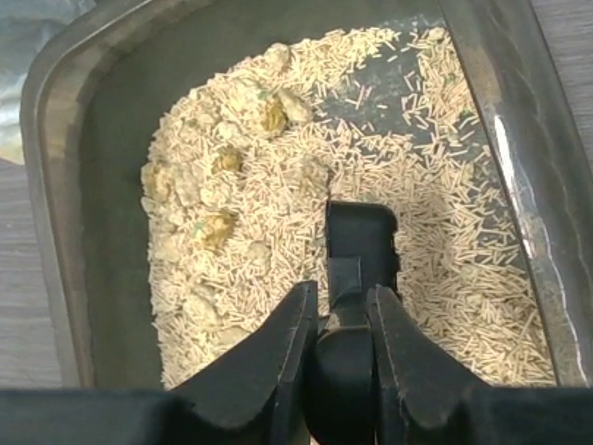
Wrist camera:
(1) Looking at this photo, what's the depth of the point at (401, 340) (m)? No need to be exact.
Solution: Maybe 0.10 metres.
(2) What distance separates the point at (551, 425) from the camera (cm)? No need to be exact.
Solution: Somewhere near 3 centimetres.
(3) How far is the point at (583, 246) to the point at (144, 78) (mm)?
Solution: It's about 256 millimetres.
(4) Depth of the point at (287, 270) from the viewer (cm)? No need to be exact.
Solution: Roughly 31 centimetres from the viewpoint.
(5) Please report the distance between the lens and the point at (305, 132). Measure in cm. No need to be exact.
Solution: About 34 centimetres.
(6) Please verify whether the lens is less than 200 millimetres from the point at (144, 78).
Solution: Nope.
